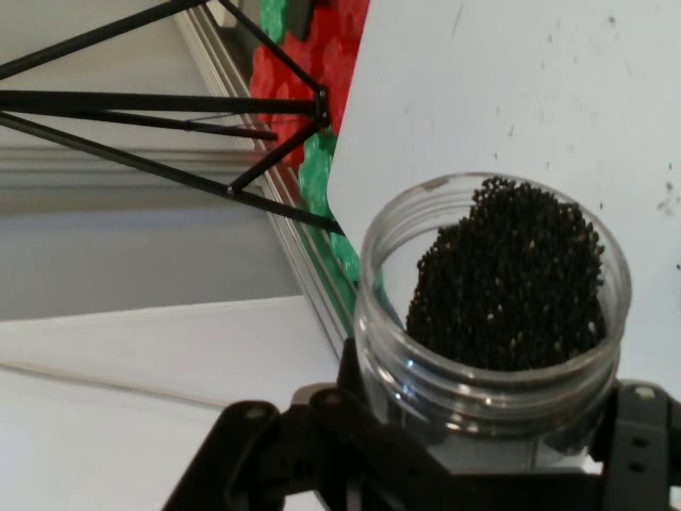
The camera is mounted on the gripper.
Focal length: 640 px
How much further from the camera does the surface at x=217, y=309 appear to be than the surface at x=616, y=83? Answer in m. That's about 0.498 m.
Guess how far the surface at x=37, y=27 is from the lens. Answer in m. Roughly 1.471 m.
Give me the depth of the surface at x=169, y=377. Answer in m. 0.793 m, roughly.
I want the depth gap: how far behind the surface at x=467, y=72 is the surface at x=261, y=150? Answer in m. Around 0.598 m, I think.
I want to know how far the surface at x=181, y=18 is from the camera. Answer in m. Roughly 1.621 m.
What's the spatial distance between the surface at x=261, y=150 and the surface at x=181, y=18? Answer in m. Around 0.679 m.
